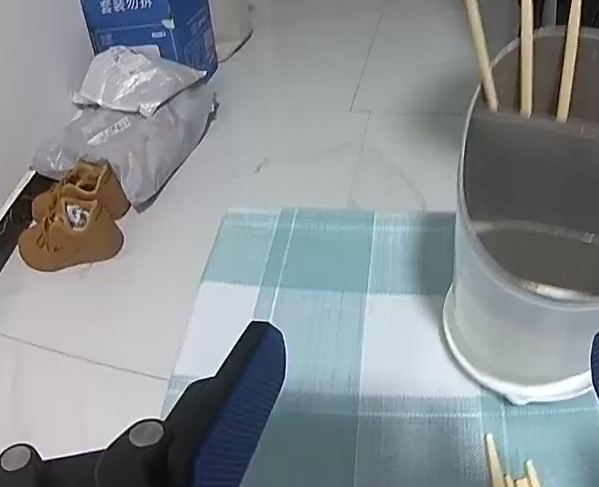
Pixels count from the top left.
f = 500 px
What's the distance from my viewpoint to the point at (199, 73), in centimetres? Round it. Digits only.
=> 123
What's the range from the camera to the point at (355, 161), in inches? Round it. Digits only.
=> 43
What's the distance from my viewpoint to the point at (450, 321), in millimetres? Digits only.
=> 283
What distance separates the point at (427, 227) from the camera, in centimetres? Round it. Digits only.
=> 36
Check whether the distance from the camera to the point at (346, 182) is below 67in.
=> Yes
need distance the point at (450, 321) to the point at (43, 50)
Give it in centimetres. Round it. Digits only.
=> 119
